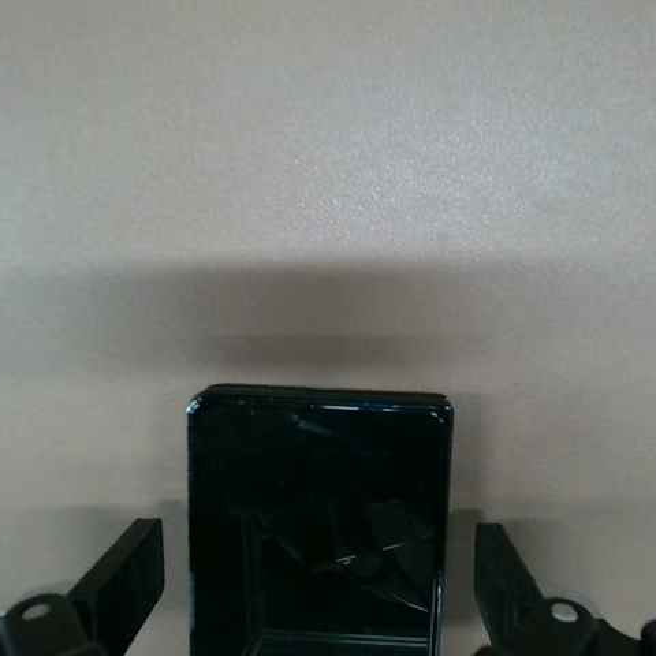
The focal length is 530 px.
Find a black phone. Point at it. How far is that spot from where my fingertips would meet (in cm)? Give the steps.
Where the fingertips would meet: pixel (320, 534), depth ~ 16.4 cm
Black phone: pixel (317, 485), depth ~ 14.1 cm
Forward = object depth - fingertip depth = 14.1 - 16.4 = -2.3 cm
Right of the fingertips ~ 0.1 cm
Down from the fingertips ~ -2.2 cm
Total distance = sqrt(forward**2 + right**2 + down**2) = sqrt((-2.3)**2 + 0.1**2 + (-2.2)**2) = 3.2 cm
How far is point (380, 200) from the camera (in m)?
0.139
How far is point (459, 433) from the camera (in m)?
0.149
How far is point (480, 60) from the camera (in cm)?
13.3
